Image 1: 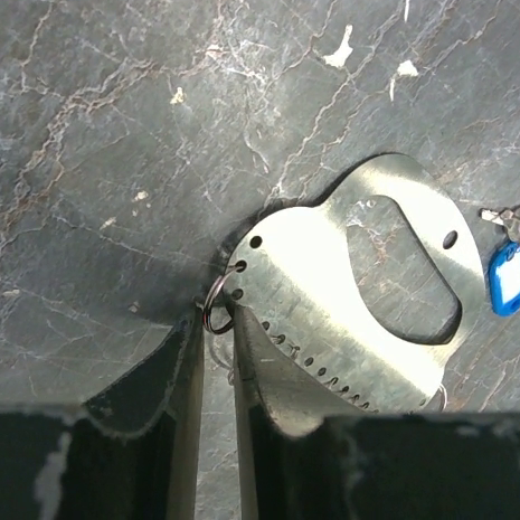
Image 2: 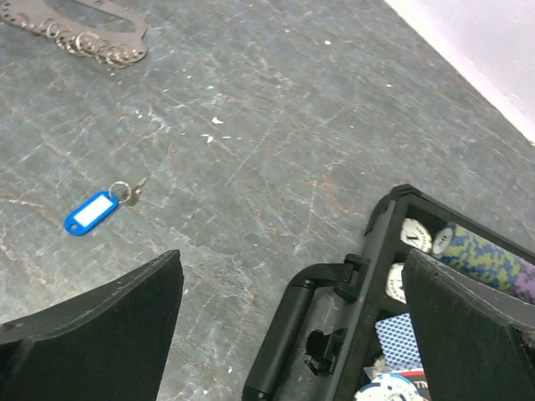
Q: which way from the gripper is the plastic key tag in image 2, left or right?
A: left
